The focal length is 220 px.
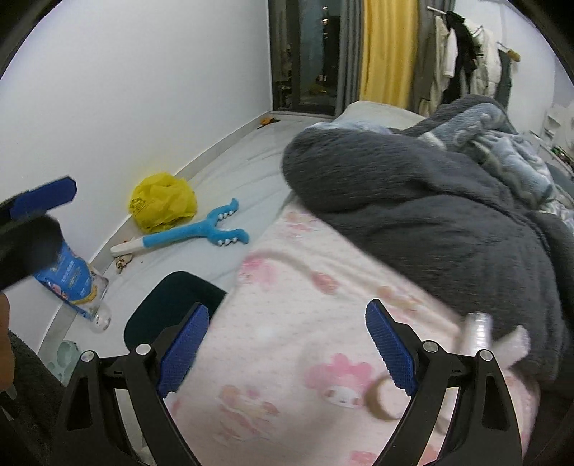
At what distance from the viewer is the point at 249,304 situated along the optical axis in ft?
0.719

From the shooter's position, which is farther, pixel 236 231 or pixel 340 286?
pixel 236 231

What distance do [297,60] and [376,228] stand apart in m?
2.243

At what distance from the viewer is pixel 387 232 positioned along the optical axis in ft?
0.746

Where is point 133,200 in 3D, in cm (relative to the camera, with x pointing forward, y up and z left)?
(83.9, 19.6, 71.1)

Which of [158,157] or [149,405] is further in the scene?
[158,157]

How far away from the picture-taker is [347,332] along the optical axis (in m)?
0.184

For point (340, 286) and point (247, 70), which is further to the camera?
point (247, 70)

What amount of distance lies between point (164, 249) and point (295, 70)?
2.024 metres

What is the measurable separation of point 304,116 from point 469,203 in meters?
2.101

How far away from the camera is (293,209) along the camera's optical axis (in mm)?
313

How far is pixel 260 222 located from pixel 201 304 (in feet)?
2.820

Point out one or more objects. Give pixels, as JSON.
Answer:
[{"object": "clear bottle", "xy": [77, 283]}]

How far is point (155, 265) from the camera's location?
0.807 metres

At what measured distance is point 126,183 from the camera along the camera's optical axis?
820 millimetres

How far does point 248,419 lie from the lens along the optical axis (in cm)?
13.3

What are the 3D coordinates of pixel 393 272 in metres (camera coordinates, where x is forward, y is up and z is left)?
(0.230, -0.035, -0.122)

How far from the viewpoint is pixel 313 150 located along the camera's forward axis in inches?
9.96
